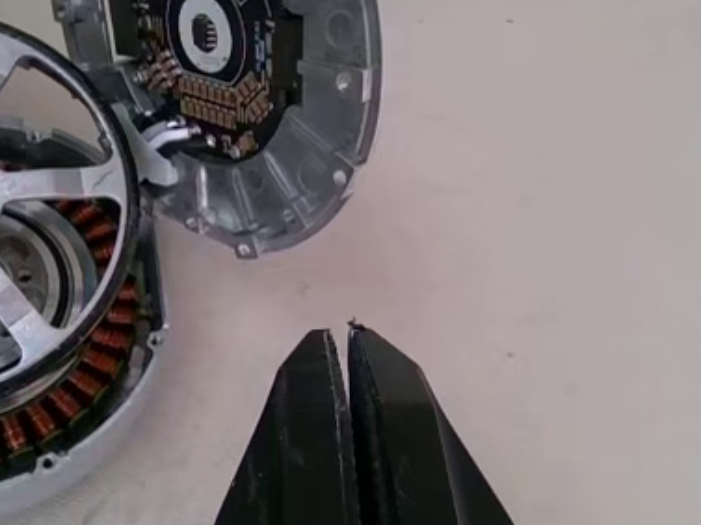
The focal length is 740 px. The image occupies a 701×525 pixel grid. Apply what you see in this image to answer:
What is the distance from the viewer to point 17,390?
13.5 cm

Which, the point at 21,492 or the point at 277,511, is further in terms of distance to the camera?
the point at 21,492

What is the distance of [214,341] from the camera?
190 mm

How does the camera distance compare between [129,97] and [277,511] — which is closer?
[277,511]

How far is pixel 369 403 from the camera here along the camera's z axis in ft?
0.266

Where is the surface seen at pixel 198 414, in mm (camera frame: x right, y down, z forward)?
(-37, 37, 179)

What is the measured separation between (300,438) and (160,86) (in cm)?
10.6

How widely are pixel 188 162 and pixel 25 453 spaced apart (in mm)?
69

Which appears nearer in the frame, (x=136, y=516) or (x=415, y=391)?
(x=415, y=391)

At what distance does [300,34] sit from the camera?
0.128m

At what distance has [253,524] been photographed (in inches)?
2.66

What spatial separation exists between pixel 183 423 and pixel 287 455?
0.111 metres

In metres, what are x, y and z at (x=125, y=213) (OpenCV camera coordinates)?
(-0.046, -0.010, 0.147)

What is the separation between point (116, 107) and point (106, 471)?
0.084 meters

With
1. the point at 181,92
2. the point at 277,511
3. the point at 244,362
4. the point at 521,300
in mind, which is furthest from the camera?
the point at 521,300

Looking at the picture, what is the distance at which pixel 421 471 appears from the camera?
73 mm

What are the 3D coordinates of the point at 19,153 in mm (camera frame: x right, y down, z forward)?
(-80, -27, 170)

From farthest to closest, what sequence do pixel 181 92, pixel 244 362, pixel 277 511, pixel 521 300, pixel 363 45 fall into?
pixel 521 300, pixel 244 362, pixel 181 92, pixel 363 45, pixel 277 511

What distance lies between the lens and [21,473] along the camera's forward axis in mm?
141

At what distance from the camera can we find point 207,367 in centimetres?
18.6

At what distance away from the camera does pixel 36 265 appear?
0.516 feet

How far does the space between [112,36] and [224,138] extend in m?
0.036

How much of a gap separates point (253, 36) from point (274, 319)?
84mm
